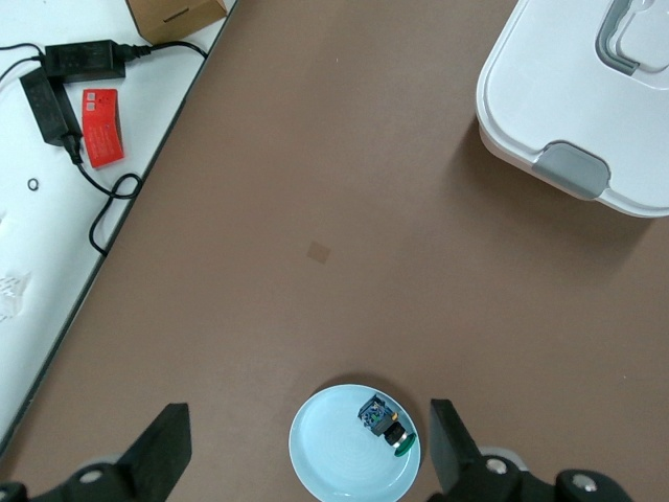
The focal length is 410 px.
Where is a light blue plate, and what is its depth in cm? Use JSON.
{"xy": [342, 462], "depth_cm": 58.0}
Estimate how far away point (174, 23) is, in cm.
55.2
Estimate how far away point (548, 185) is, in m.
0.520
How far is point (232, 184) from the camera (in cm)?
58.5
